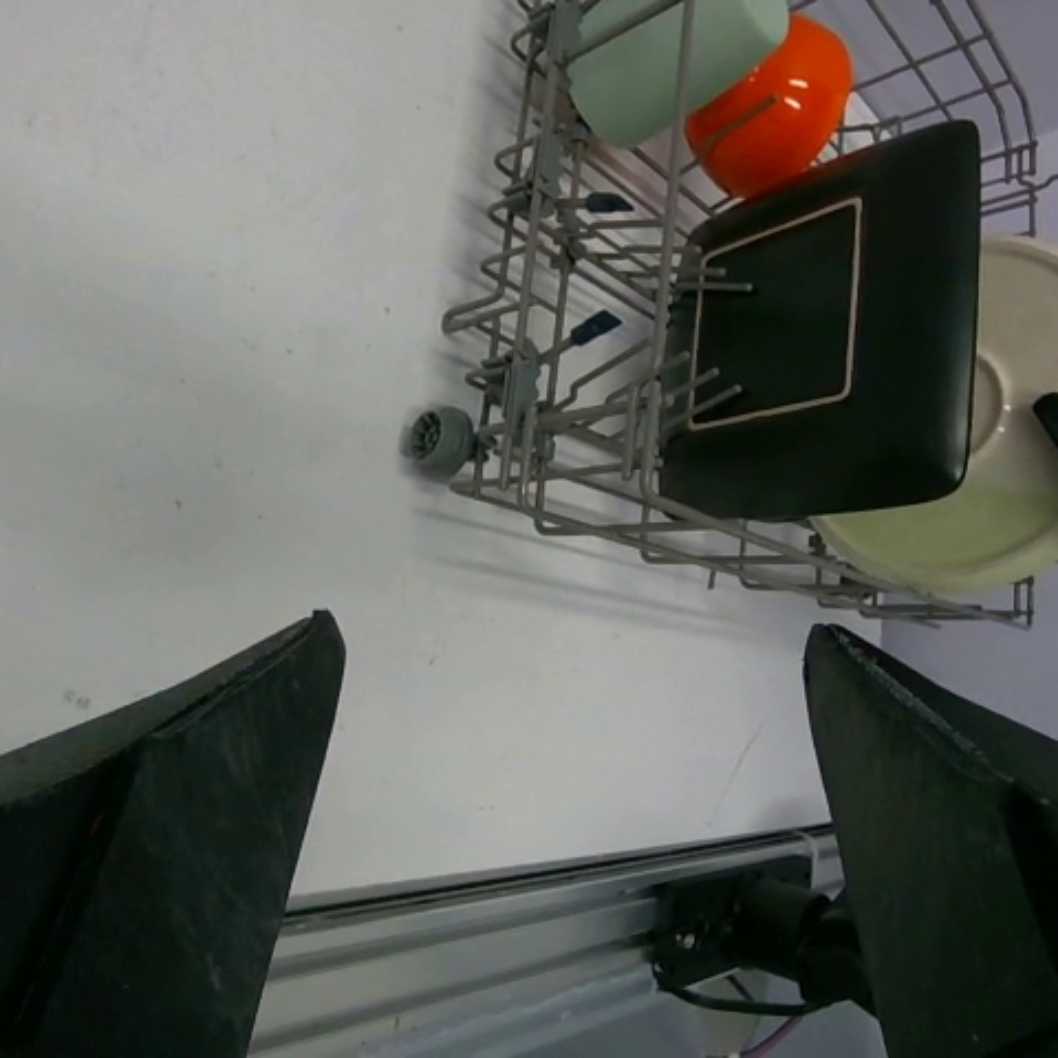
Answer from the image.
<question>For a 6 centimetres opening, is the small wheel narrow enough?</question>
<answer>Yes</answer>
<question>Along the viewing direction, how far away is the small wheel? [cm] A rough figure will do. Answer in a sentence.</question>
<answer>The depth is 41 centimetres.</answer>
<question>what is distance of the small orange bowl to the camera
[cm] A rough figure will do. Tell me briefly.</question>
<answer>Depth: 50 centimetres.</answer>
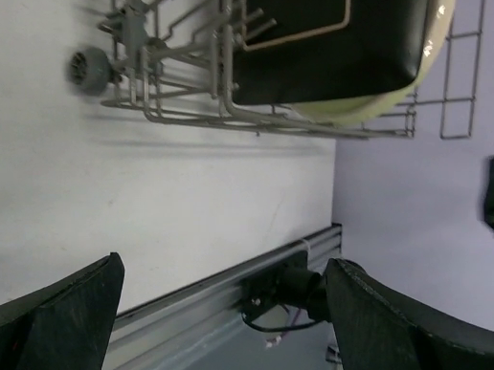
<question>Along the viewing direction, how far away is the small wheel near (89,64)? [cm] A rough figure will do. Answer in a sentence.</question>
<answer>The depth is 27 centimetres.</answer>
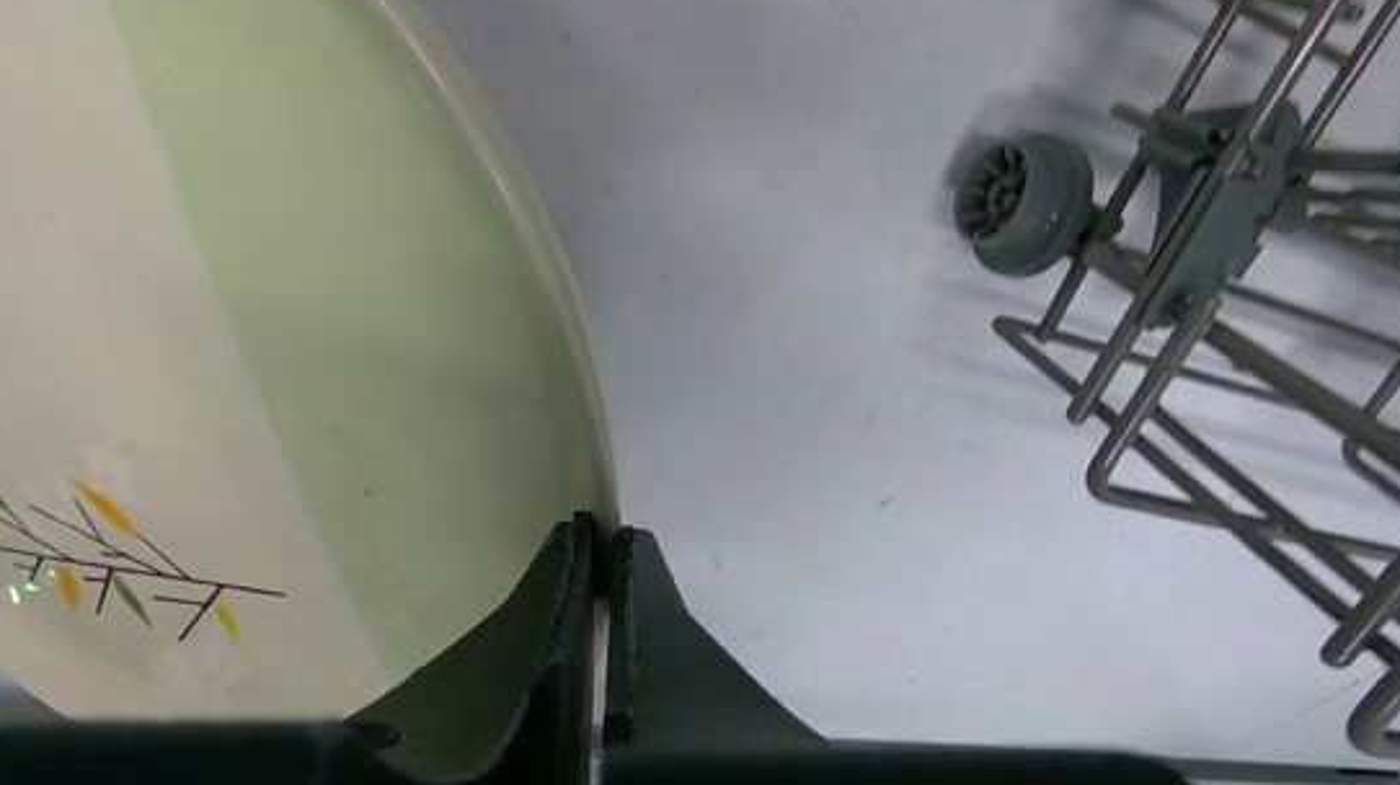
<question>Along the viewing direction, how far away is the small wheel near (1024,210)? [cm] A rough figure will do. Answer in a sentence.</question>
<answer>The depth is 24 centimetres.</answer>
